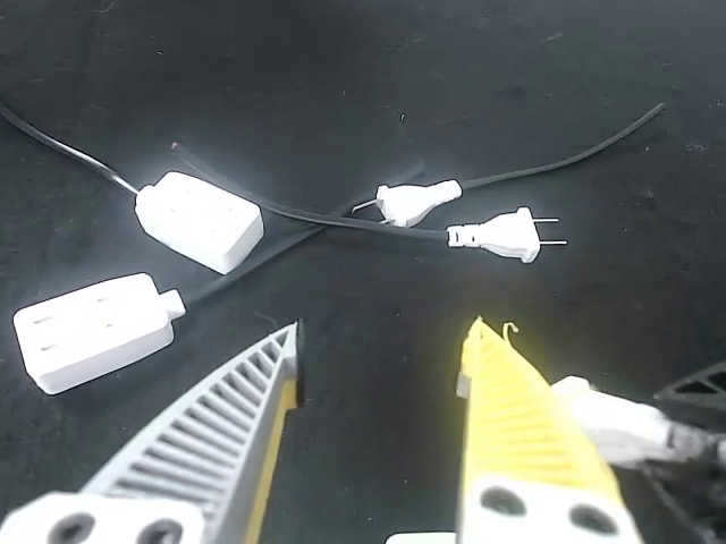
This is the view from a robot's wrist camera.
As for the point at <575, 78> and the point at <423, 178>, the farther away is the point at <575, 78>.
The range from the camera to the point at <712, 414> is 101 millimeters.
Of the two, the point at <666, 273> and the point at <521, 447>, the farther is the point at <666, 273>.
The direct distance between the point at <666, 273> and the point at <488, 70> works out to 150 millimeters.
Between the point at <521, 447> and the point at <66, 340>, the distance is 159 millimeters.
